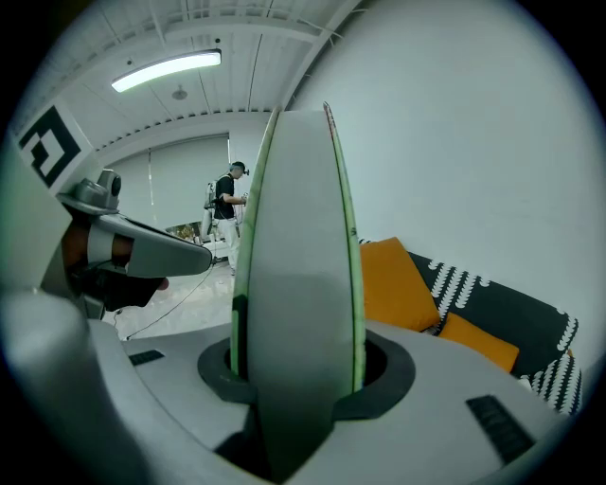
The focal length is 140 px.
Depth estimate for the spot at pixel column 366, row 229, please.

about 105.0 cm

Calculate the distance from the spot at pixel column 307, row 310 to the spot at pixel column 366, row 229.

about 109.7 cm

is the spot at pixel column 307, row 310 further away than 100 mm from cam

nope

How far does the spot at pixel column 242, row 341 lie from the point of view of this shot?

about 5.9 cm

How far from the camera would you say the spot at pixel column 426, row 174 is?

about 57.0 cm

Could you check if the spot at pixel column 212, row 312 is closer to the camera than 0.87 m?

nope

